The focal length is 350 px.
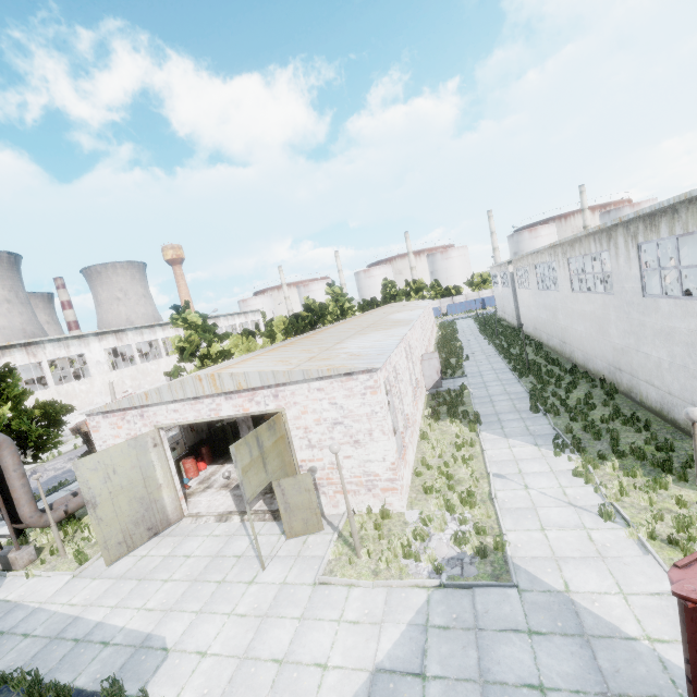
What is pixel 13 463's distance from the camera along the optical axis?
1348 cm

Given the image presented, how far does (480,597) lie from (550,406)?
1219 cm

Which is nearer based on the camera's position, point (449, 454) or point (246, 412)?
point (246, 412)

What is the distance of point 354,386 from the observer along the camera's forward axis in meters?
11.2

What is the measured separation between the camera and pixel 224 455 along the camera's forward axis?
20172 mm

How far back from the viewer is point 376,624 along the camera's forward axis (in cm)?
779

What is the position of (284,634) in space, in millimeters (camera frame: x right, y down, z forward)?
(-1470, 6595, 8039)

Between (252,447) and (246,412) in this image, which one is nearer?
(252,447)

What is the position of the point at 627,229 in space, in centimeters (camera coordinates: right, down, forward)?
(1108, -473, 1382)

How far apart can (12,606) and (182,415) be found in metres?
7.51

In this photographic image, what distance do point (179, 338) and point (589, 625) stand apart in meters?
27.9

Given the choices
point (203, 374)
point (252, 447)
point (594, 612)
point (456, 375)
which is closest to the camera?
point (594, 612)

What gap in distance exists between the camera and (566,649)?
6.47m

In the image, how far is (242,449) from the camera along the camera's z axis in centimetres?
1002

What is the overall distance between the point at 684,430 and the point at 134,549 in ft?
67.0

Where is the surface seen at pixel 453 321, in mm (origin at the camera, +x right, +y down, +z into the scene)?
(17981, -4565, 59625)

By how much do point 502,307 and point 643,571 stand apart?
4594cm

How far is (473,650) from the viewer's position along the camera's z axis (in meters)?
6.80

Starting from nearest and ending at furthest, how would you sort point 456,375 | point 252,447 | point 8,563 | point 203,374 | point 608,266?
point 252,447, point 203,374, point 8,563, point 456,375, point 608,266

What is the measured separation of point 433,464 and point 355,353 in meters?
5.64

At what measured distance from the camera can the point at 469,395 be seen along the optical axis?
21562 mm

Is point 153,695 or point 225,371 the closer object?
point 153,695

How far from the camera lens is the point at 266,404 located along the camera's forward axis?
12.2 m
